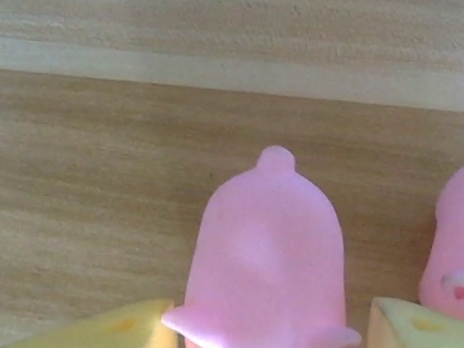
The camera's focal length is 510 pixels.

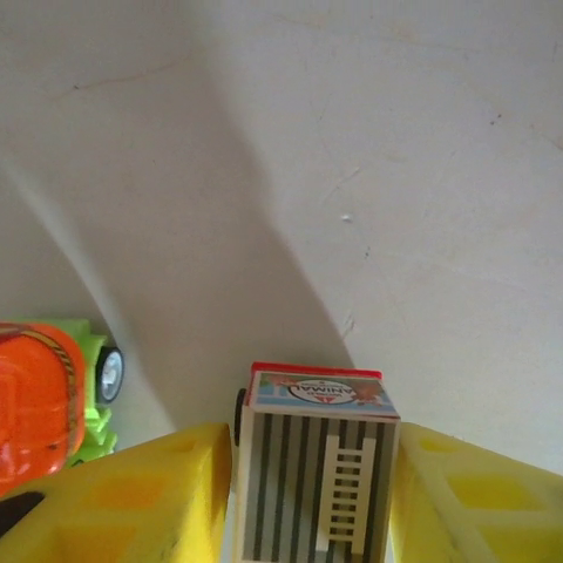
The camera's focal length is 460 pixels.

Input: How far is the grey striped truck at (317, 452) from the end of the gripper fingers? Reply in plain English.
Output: I'd put it at 1.8 centimeters.
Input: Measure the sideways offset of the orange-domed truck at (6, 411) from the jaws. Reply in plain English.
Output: Close to 5.0 centimeters left.
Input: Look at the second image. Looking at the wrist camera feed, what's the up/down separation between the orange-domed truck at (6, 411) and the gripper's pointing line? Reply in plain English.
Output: Target offset 1.9 centimeters up.
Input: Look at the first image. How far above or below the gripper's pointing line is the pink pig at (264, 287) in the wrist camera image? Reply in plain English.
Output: Approximately 1.8 centimeters up.
